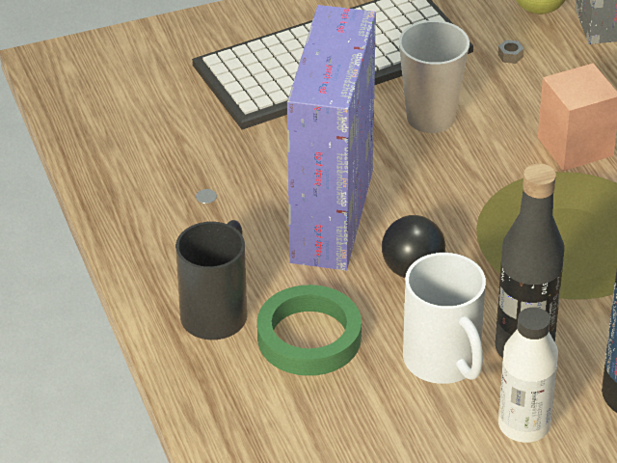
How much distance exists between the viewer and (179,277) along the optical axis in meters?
2.200

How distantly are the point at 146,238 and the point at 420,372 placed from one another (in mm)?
351

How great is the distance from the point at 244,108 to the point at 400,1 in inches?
10.55

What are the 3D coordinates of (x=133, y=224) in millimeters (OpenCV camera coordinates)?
(-188, -8, 2361)

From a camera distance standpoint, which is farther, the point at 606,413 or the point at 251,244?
the point at 251,244

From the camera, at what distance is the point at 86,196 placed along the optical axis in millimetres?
2394

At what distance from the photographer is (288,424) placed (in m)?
2.149

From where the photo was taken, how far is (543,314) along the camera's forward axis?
2054 millimetres

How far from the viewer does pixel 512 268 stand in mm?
2123

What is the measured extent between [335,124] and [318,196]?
0.325 feet

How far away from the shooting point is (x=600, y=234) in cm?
233.9

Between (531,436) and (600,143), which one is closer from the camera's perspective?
(531,436)

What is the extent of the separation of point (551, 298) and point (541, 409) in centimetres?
11.5

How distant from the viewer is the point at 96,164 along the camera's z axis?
243.2 cm

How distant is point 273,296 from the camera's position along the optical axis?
2245 millimetres

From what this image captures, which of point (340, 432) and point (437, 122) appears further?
point (437, 122)

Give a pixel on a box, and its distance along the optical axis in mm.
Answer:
(331, 136), 2184 mm

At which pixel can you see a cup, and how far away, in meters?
(432, 73), 2.397 meters

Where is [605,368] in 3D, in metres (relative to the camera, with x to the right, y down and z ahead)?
(0.290, 0.134, 2.149)
